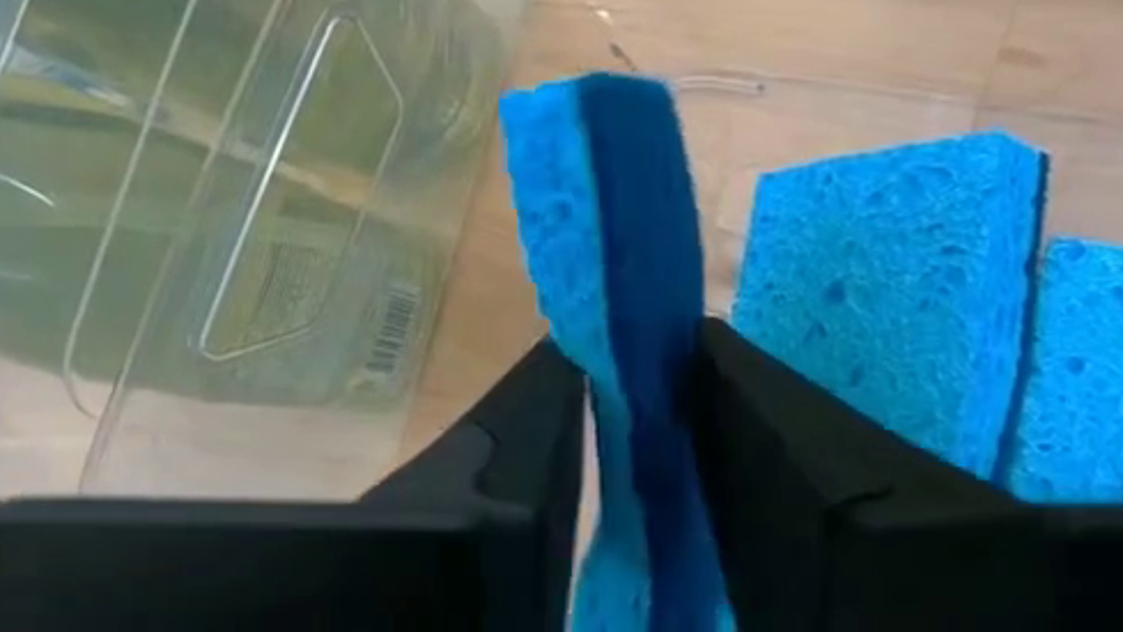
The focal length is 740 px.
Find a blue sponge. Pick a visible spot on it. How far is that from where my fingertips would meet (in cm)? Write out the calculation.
Where the fingertips would meet: at (628, 348), depth ~ 10.9 cm
Blue sponge: at (892, 233), depth ~ 13.5 cm
Ahead = object depth - fingertip depth = 13.5 - 10.9 = 2.6 cm
Right of the fingertips ~ 5.1 cm
Down from the fingertips ~ -1.7 cm
Total distance = sqrt(ahead**2 + right**2 + down**2) = sqrt(2.6**2 + 5.1**2 + (-1.7)**2) = 6.0 cm
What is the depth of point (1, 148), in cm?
11.5
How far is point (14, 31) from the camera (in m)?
0.115
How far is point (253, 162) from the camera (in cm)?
16.3
